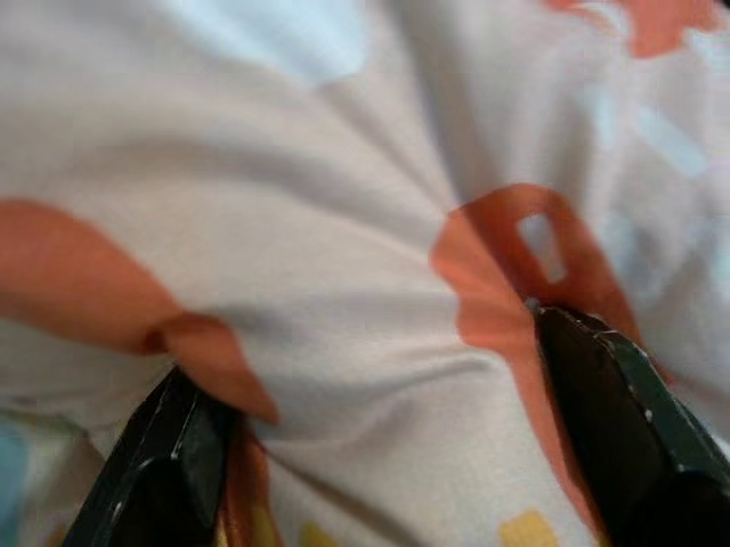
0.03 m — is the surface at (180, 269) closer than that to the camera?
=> no
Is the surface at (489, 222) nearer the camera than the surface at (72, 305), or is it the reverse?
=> surface at (72, 305)
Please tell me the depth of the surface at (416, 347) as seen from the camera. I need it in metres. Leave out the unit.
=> 0.074
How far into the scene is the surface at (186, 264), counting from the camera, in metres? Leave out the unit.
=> 0.063
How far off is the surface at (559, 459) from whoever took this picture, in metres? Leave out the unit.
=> 0.078
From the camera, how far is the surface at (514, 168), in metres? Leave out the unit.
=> 0.085
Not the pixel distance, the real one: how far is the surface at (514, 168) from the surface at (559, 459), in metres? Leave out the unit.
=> 0.052
